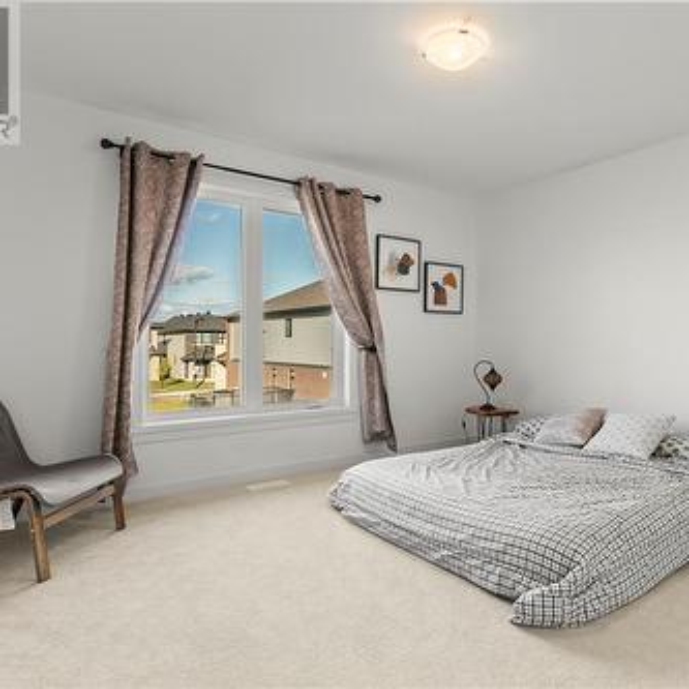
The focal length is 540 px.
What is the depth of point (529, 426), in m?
4.25
